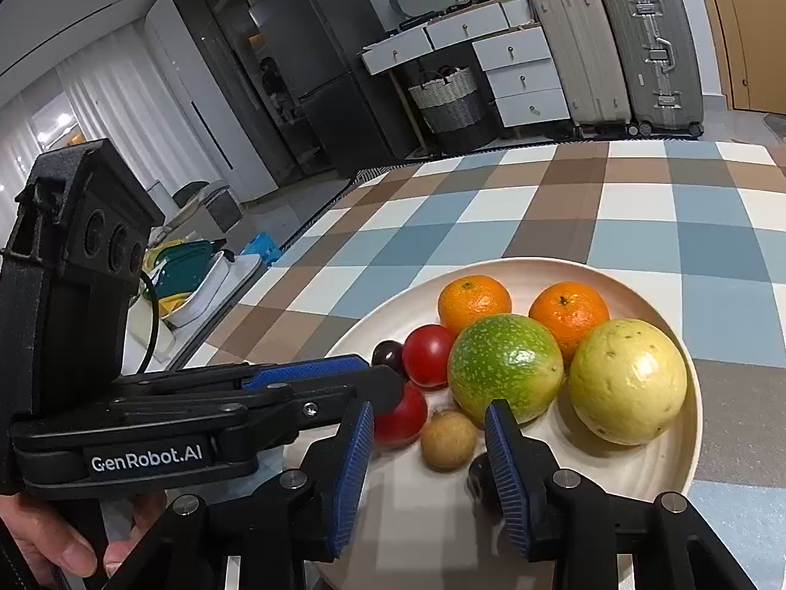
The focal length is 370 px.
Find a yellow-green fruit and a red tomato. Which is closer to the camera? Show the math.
Yellow-green fruit: pixel (628, 374), depth ≈ 10.1 cm
Red tomato: pixel (396, 428), depth ≈ 14.6 cm
Depths: 10.1 < 14.6
Closer to the camera: yellow-green fruit
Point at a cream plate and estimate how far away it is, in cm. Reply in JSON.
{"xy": [429, 564], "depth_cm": 11.4}
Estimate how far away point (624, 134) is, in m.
1.37
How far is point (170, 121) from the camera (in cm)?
221.7
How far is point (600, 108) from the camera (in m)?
1.36
